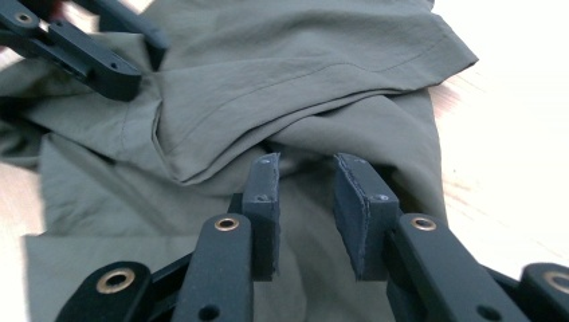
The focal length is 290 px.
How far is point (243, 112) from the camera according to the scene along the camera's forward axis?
11.6 cm

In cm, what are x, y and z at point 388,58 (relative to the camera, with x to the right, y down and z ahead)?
(4.7, -4.7, 13.0)

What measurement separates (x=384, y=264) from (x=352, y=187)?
0.022 meters

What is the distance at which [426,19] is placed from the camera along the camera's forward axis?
0.133 m

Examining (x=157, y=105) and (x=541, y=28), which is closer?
(x=157, y=105)

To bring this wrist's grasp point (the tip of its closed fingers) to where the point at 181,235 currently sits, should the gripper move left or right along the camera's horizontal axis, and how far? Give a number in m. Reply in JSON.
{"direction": "left", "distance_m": 0.052}

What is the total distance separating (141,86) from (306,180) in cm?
8.9

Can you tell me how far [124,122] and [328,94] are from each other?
0.090 metres

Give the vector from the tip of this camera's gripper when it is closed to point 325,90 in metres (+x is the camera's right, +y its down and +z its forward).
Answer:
(0.008, -0.036, 0.003)

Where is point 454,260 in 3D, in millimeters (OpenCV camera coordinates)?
(34, 20, 58)

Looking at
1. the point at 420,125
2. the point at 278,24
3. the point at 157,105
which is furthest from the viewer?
the point at 278,24

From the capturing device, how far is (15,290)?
0.143 metres

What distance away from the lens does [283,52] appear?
14.6cm

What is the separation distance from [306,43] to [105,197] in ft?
0.396

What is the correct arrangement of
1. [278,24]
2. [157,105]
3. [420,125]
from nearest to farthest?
[420,125] < [157,105] < [278,24]

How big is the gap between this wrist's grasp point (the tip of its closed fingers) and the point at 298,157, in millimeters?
17

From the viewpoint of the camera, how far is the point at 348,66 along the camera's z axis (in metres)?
0.122

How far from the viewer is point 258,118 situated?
113 millimetres

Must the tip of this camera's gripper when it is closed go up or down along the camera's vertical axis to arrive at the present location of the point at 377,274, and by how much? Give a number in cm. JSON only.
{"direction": "down", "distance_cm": 2.2}

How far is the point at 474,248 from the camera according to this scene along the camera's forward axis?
12.5 centimetres

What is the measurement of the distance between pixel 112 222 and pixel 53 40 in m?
0.084

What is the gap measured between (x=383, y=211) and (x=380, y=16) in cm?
11.2

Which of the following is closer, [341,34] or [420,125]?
[420,125]

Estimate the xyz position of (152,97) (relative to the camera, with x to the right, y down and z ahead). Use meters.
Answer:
(-0.060, -0.030, 0.133)

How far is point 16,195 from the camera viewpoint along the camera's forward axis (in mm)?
177

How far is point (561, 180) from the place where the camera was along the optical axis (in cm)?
13.4

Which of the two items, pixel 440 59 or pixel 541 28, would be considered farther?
pixel 541 28
